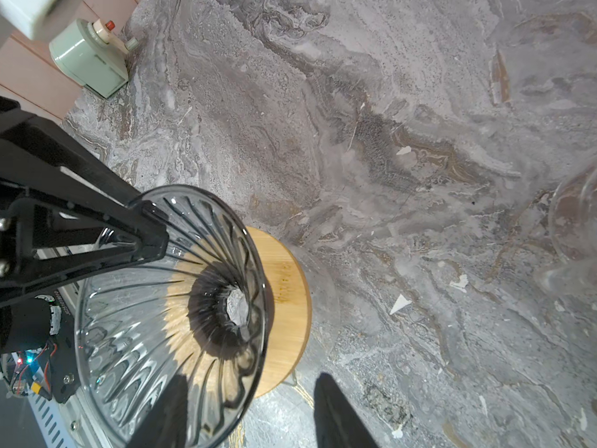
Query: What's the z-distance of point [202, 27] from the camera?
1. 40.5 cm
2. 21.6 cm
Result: 1. 40.5 cm
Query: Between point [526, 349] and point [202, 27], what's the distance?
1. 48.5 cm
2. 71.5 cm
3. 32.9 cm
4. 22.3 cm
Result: 1. 48.5 cm
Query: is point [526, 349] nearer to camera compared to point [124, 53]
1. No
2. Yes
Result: 2. Yes
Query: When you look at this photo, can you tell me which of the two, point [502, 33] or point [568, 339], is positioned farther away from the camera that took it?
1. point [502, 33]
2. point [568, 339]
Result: 1. point [502, 33]
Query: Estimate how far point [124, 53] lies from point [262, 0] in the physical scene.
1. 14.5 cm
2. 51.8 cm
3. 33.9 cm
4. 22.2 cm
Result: 4. 22.2 cm
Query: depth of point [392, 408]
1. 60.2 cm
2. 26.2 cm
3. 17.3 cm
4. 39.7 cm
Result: 2. 26.2 cm
